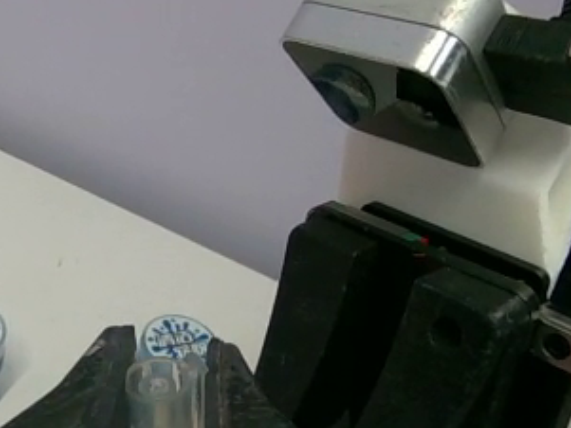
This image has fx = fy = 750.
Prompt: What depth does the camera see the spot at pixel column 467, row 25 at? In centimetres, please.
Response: 14.8

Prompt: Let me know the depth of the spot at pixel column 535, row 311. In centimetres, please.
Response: 16.7

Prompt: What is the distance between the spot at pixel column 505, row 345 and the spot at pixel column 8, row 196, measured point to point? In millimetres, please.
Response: 694

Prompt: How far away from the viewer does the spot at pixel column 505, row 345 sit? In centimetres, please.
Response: 15.6

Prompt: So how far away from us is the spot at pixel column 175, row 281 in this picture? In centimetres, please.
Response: 74.1

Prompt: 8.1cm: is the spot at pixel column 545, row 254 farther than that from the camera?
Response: yes

